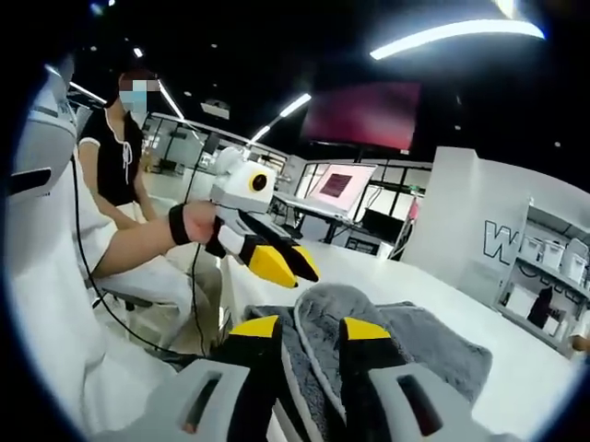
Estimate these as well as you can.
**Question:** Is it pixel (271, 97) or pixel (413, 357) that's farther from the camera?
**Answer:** Pixel (271, 97)

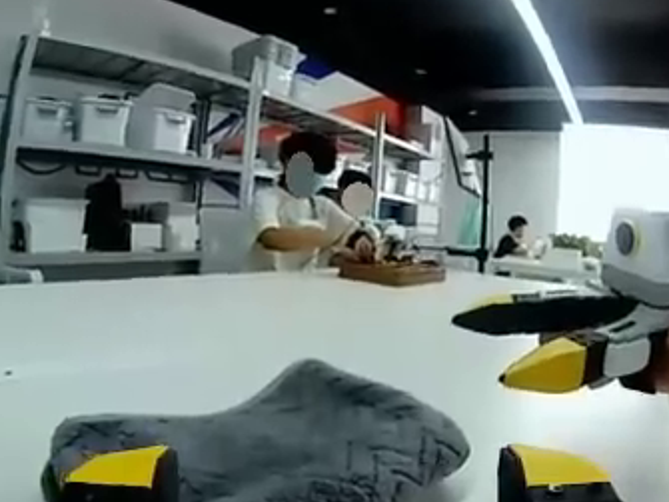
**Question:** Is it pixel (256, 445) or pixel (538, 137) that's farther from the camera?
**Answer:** Pixel (538, 137)

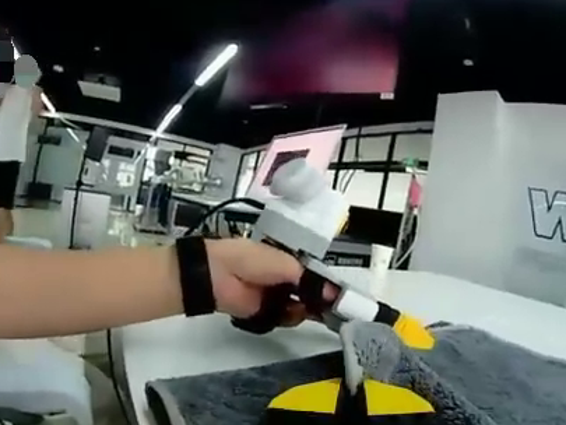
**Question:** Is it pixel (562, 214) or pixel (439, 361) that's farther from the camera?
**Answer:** Pixel (562, 214)

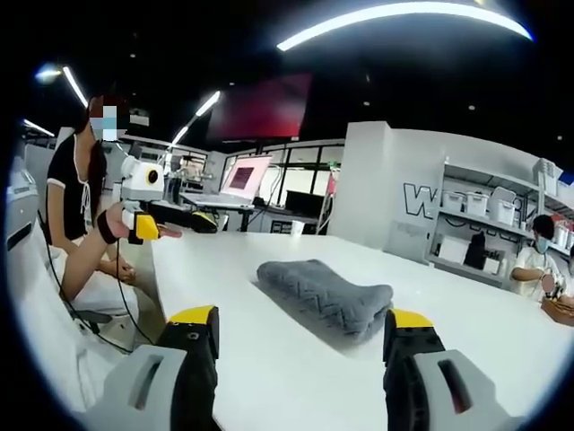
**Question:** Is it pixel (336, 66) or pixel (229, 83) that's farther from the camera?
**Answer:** Pixel (229, 83)

